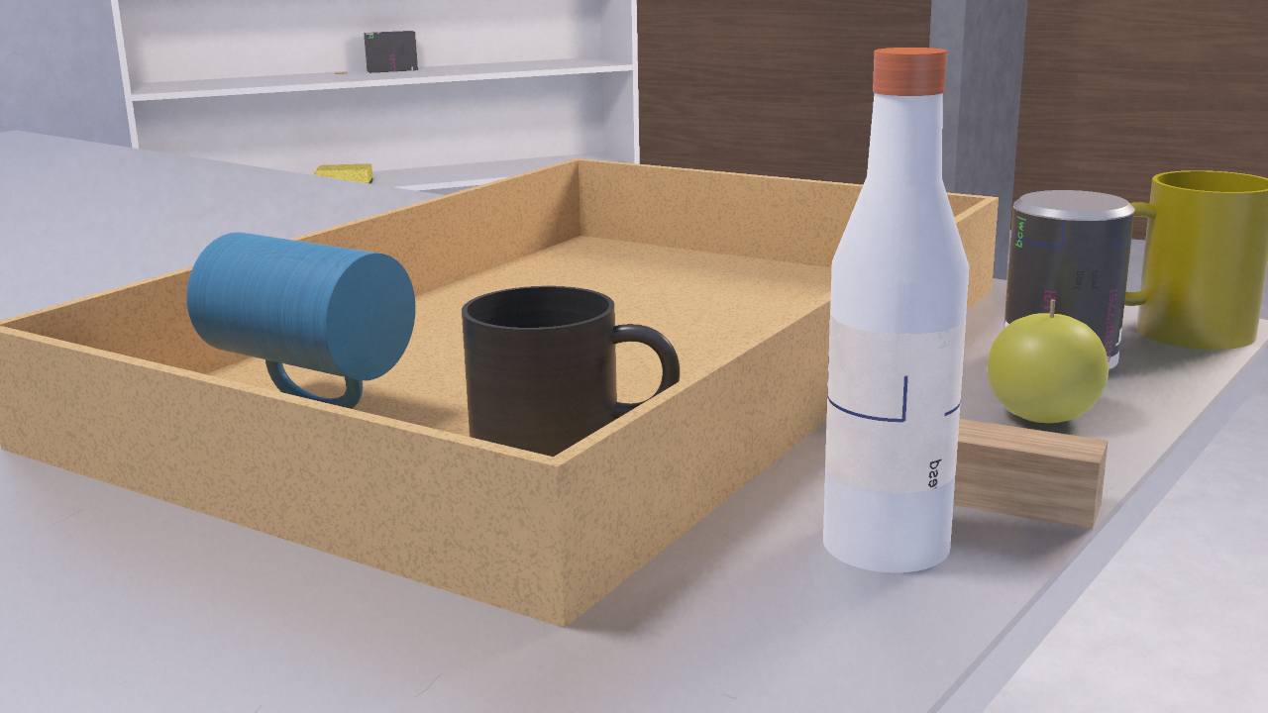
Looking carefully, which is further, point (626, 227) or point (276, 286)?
point (626, 227)

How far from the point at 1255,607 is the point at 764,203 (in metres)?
1.259

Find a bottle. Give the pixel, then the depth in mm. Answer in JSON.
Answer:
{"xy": [897, 336], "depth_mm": 551}

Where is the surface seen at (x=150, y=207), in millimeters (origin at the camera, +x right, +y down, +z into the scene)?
(-526, -162, 1395)

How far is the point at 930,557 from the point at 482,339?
259mm

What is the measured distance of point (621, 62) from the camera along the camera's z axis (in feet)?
7.710

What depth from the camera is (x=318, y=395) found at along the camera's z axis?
32.11 inches

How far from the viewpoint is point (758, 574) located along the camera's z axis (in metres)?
0.588

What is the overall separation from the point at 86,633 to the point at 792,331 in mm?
380

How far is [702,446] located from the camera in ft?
2.073

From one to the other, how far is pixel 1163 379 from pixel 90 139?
12.220ft

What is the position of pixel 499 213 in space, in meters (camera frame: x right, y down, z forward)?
(-0.116, -0.124, 1.106)

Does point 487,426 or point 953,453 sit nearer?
point 953,453

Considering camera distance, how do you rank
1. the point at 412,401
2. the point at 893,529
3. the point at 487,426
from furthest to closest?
the point at 412,401 > the point at 487,426 > the point at 893,529

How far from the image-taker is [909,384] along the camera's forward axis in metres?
0.558

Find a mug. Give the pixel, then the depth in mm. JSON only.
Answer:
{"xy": [303, 308], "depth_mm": 703}

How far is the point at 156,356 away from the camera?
82.3 centimetres

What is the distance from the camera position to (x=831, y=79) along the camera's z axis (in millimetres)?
4324

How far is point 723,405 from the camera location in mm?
645
